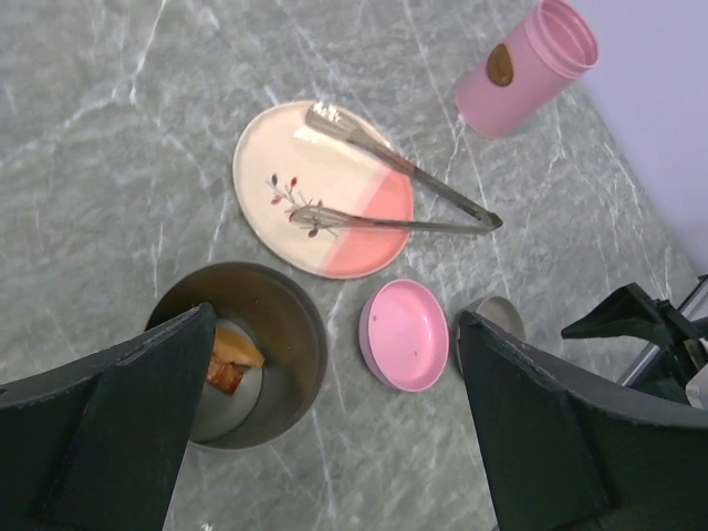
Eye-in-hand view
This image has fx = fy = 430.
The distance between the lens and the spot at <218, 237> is 40.8 centimeters.
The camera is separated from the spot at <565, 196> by 68.2 centimeters.
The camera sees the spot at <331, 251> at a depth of 44.9 centimeters.
